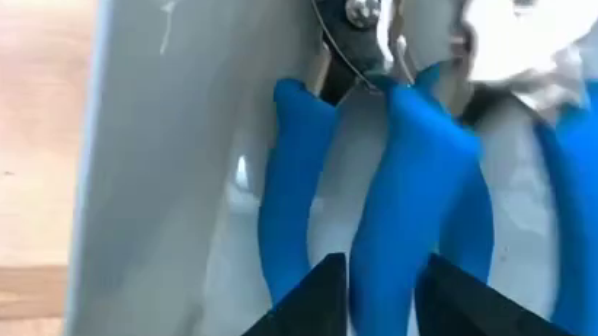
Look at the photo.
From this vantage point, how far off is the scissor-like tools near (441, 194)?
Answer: 3.5 in.
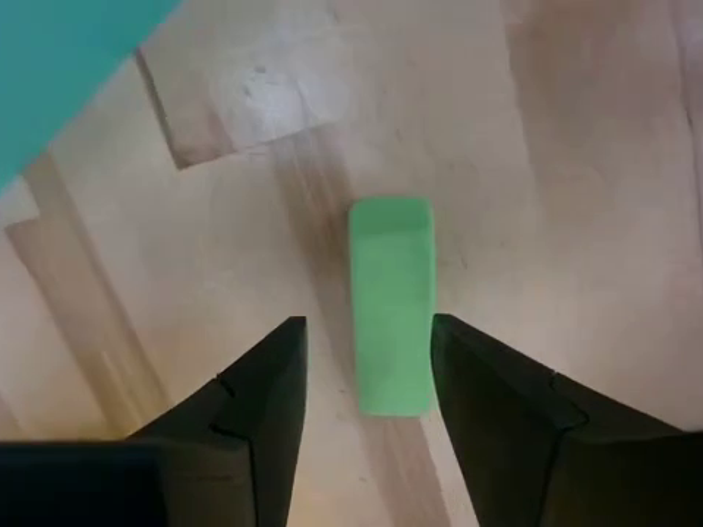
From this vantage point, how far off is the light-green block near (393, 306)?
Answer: 4.9 in.
